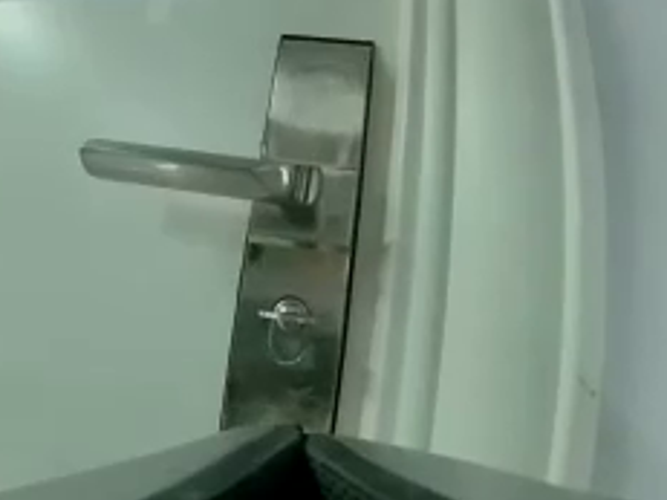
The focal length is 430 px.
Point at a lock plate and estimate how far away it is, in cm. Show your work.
Position in the image: (298, 255)
Opposite edges: (249, 229), (352, 242)
Span in pixels = sqrt((352 - 249)^2 + (242 - 229)^2) = 104 px
Actual span ≈ 6.5 cm
Distance = focal length * actual span / span in pixels = 430 * 6.5 / 104 = 26.9 cm
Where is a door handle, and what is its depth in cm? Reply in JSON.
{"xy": [252, 177], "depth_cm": 21.7}
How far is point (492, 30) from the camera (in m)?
0.26
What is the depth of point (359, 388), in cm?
24.6
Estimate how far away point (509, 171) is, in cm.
23.4
